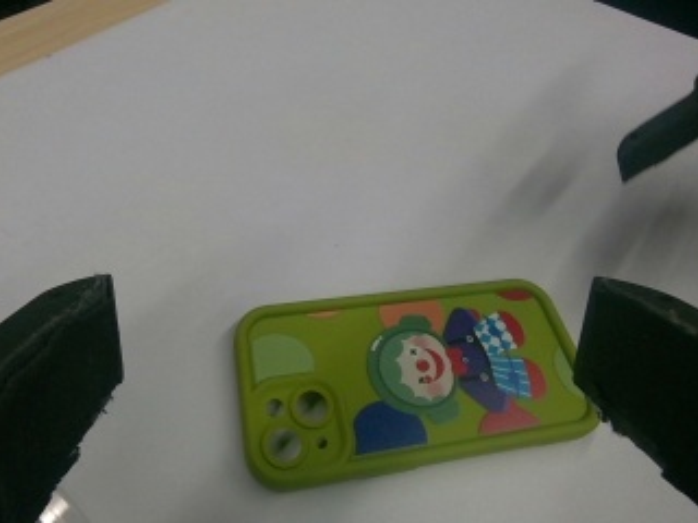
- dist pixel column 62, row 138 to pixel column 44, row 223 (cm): 6.4
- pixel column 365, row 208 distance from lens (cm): 27.0
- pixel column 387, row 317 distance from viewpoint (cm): 21.9
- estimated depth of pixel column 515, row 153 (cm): 31.7
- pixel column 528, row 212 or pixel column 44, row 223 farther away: pixel column 528, row 212
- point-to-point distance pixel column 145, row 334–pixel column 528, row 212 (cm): 22.2
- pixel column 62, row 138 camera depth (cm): 26.2
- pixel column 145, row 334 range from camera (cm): 20.5
